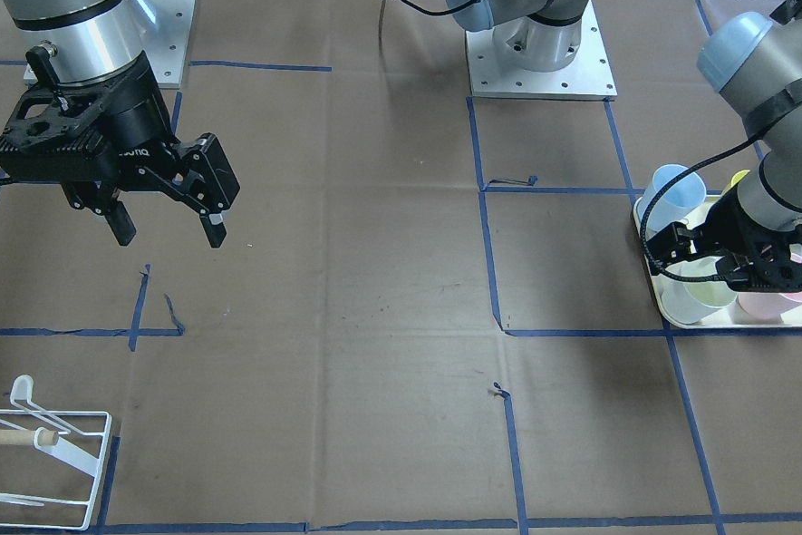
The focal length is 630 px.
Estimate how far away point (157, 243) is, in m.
0.908
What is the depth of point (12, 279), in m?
0.868
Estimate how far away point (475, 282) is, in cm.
90.2
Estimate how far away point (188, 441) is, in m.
0.773
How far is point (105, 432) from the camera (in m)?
0.767
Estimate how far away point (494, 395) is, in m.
0.820
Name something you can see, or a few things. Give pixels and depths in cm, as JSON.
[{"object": "white wire cup rack", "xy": [54, 485], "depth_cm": 74.1}]
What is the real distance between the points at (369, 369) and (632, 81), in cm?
70.1
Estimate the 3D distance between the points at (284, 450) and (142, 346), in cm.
23.4
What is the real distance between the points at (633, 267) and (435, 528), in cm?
46.8
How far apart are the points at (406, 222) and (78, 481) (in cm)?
54.3
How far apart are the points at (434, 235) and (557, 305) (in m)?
0.202
